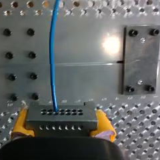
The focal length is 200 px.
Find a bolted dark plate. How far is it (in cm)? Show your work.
Position in the image: (140, 60)
Endpoints: (138, 94), (143, 25)
Span in pixels = sqrt((143 - 138)^2 + (94 - 25)^2) = 69 px
True span: about 9.8 cm
Distance = focal length * true span / span in pixels = 200 * 9.8 / 69 = 28.4 cm
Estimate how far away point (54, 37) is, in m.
0.273
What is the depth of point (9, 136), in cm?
30.3
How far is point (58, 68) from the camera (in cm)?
28.4
